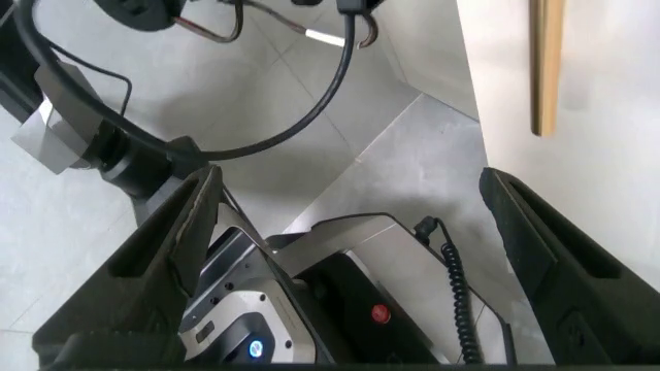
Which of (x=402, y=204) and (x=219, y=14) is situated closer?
(x=219, y=14)

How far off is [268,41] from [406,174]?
18.71 inches

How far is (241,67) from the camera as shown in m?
0.64

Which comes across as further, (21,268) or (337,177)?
(337,177)

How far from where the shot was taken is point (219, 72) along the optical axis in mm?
630

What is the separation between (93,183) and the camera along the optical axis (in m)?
0.65

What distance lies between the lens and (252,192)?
34.05 inches

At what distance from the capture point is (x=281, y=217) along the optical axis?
978 mm

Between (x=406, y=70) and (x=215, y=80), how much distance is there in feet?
1.54

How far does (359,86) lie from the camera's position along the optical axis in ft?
2.62

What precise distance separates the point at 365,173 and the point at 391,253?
41.3 cm

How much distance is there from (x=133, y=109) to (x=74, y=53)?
0.404 ft

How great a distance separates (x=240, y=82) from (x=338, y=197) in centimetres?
44.9

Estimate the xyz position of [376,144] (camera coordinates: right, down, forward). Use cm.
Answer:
(13.4, -11.2, 97.0)

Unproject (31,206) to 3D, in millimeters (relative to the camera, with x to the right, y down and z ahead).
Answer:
(-549, 42, 612)

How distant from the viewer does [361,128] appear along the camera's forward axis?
0.90 m

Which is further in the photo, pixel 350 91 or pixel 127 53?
pixel 350 91

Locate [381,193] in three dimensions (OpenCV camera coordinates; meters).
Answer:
(0.138, 0.025, 0.914)

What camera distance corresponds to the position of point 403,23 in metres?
0.68

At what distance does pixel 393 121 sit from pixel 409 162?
0.452 ft

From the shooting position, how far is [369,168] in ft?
3.16
